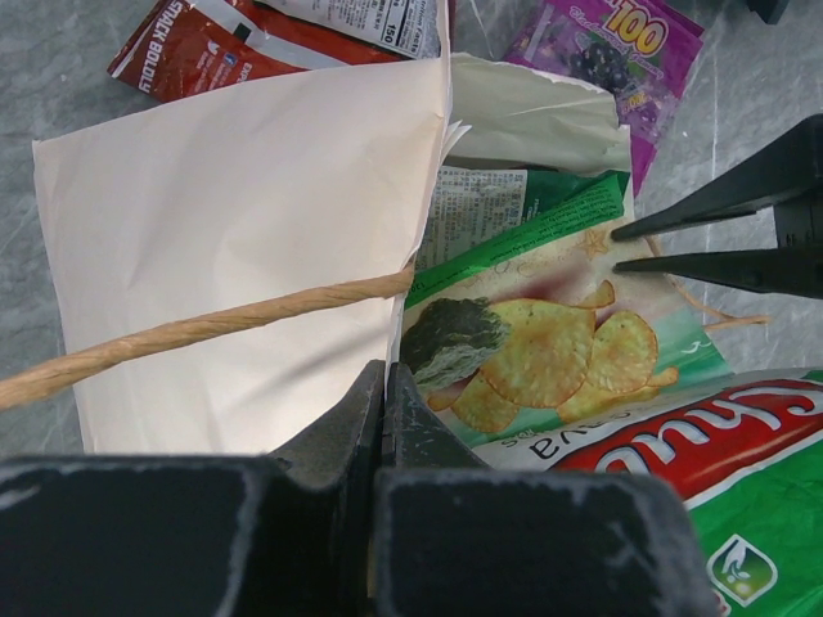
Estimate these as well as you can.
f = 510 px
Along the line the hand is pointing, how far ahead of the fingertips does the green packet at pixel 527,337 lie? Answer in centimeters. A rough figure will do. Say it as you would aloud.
Eight centimetres
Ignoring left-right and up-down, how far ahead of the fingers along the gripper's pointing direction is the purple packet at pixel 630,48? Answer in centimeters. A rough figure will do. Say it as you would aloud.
Thirty-three centimetres
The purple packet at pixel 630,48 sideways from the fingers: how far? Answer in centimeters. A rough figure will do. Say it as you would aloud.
Right by seventeen centimetres
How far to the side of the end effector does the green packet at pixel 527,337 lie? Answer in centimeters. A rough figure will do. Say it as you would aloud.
Right by six centimetres
